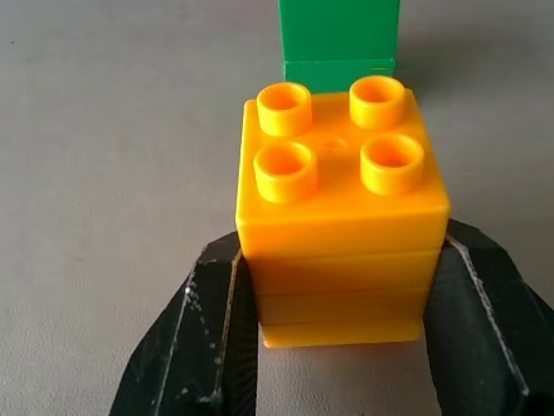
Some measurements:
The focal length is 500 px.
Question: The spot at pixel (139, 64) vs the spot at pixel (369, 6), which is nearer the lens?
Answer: the spot at pixel (369, 6)

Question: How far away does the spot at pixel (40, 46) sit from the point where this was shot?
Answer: 19.2 cm

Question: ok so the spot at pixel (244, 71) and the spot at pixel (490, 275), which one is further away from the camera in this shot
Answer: the spot at pixel (244, 71)

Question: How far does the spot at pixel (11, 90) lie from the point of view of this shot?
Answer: 17.6 cm

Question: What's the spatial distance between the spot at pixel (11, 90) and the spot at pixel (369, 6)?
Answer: 12.6 cm

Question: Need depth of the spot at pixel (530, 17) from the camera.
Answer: 17.6 cm

